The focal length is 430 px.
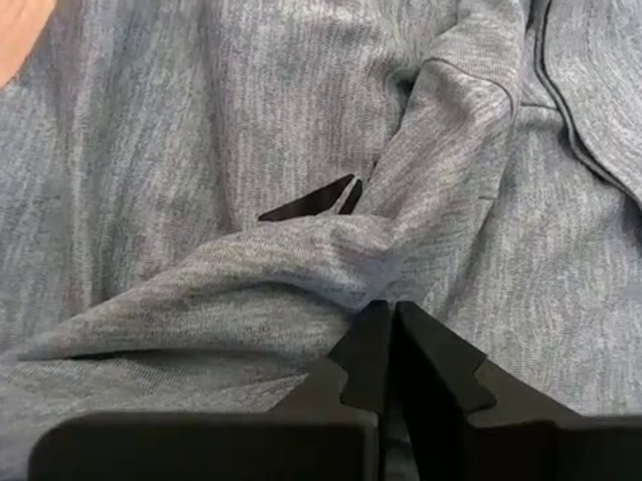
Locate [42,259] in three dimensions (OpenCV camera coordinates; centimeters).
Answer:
(-6.4, 0.5, 10.4)

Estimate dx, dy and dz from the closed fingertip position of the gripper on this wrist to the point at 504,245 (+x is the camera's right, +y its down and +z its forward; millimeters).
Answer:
(30, -19, 2)

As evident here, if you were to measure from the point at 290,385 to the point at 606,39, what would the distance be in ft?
0.476

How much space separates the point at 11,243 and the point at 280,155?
0.065 metres

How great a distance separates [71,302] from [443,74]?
0.110 meters

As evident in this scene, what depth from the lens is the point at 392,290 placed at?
0.106 meters

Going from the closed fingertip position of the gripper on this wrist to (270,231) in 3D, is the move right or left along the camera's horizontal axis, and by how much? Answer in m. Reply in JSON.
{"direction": "left", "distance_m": 0.030}

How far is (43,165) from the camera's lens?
0.109 m

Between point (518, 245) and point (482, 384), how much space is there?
59mm

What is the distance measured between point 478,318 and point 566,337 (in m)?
0.024

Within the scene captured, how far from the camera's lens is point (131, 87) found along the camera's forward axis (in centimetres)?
11.7

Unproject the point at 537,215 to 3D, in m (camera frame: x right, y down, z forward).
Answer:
(0.059, -0.007, 0.114)

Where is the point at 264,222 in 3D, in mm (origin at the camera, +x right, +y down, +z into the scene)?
(-14, -5, 110)

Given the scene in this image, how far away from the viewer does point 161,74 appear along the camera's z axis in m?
0.120

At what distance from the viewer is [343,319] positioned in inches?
4.08

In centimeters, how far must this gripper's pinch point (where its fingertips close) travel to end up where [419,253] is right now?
1.9

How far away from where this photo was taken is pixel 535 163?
12.0 cm

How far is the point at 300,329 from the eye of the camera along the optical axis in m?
0.101

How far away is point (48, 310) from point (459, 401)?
0.092 m

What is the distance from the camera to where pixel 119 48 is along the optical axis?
117mm

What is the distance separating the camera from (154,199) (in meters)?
0.111
